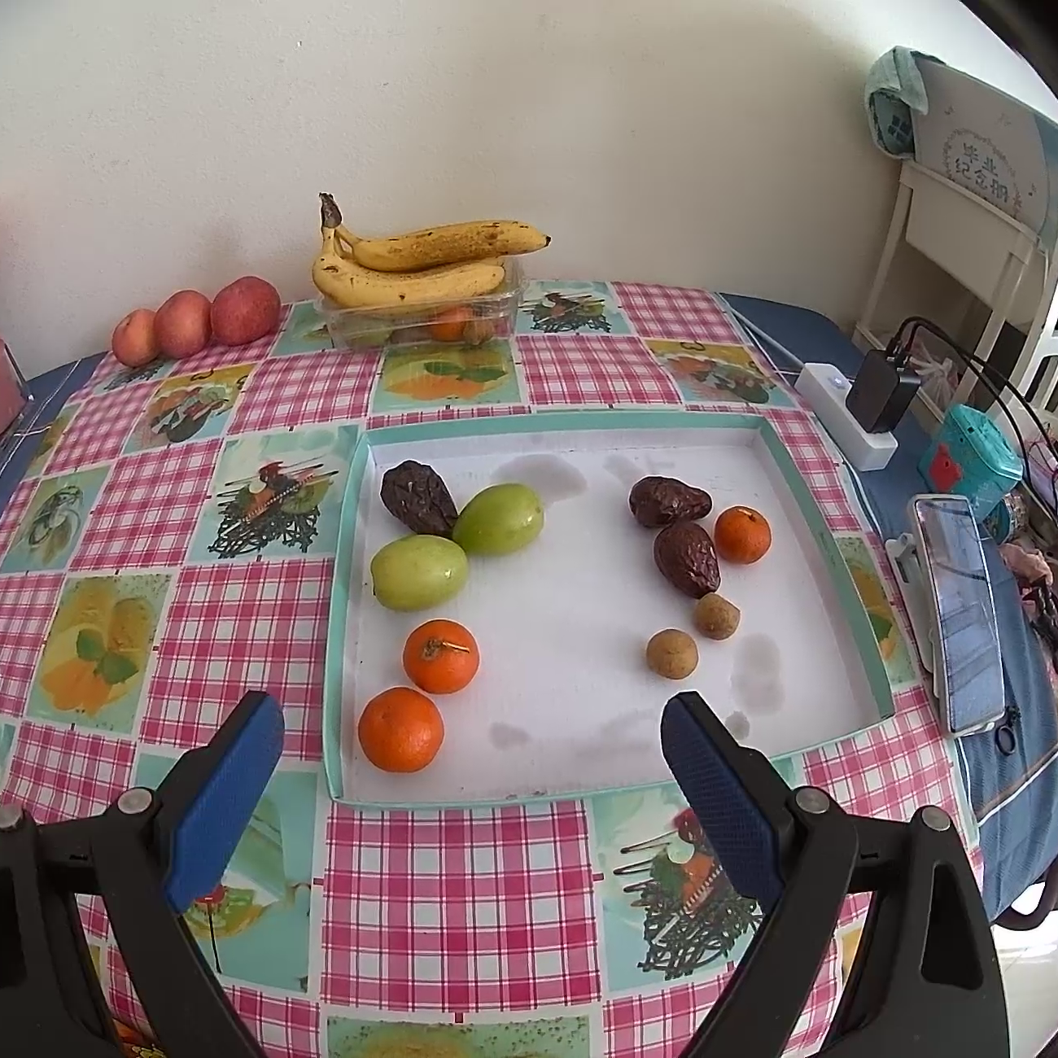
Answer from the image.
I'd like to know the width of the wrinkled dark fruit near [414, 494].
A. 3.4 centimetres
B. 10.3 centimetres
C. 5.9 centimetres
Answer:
A.
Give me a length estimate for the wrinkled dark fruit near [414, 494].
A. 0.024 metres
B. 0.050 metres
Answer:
B.
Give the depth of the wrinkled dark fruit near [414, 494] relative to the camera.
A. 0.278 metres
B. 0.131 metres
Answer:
A.
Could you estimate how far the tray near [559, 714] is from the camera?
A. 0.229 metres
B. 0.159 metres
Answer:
A.
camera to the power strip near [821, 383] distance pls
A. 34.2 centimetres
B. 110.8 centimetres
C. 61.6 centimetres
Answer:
A.
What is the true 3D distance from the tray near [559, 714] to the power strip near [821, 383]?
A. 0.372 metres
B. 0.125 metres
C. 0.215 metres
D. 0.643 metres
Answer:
A.
